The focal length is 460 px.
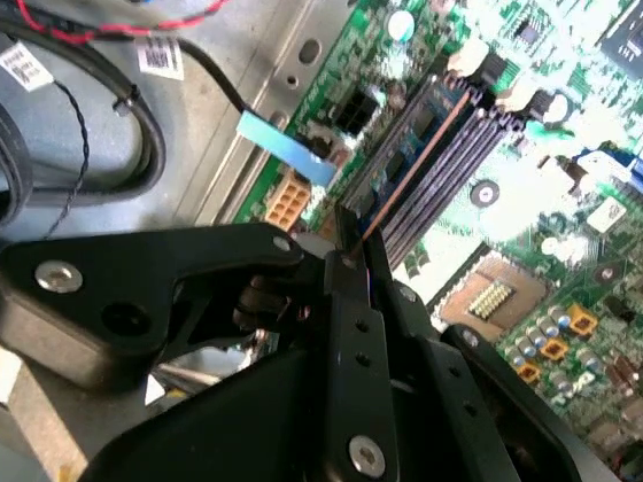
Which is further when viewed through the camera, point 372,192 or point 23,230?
point 23,230

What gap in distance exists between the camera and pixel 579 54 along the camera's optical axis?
0.154 m

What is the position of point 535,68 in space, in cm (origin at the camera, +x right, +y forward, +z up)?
(7.5, 15.6, 6.0)

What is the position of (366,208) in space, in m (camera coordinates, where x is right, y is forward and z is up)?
(0.018, 0.175, 0.013)

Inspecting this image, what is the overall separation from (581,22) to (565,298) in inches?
4.70

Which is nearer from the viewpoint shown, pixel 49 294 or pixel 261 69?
pixel 49 294

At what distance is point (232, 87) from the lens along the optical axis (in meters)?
0.154

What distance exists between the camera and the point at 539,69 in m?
0.156

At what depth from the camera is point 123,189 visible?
183mm

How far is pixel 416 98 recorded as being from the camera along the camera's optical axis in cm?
15.6

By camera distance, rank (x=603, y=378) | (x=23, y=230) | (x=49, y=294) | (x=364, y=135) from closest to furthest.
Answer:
(x=49, y=294)
(x=364, y=135)
(x=23, y=230)
(x=603, y=378)

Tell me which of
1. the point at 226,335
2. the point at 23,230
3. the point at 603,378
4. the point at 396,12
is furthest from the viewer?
the point at 603,378

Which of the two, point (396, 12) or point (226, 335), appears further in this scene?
point (396, 12)

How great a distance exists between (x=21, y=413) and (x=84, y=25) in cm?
12.1

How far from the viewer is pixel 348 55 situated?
0.153 meters

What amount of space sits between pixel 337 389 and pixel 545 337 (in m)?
0.175

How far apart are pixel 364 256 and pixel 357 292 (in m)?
0.023

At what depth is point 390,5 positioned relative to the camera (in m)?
0.145

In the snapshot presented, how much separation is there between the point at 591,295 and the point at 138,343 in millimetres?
208

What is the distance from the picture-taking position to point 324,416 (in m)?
0.066

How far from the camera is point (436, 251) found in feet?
0.633

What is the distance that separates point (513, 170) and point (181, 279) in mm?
140

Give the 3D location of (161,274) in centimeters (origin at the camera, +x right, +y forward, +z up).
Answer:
(-2.9, 8.2, -0.6)
